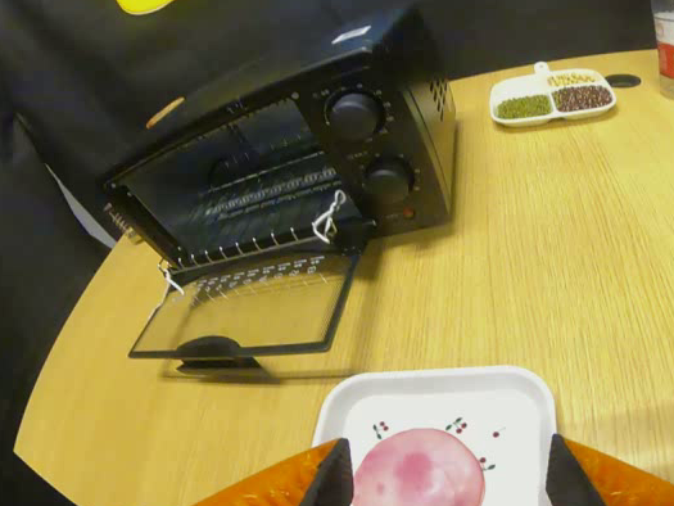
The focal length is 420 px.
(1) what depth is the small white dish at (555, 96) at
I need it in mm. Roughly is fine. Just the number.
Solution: 425
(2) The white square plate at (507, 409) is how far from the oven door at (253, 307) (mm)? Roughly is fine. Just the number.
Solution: 266
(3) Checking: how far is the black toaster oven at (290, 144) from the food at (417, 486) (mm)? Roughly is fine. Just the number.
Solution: 472
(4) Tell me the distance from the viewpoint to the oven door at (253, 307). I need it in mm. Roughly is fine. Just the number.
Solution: 406
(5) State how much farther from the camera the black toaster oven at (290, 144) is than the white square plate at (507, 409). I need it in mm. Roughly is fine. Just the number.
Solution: 324
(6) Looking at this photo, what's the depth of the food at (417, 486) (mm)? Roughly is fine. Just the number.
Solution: 197
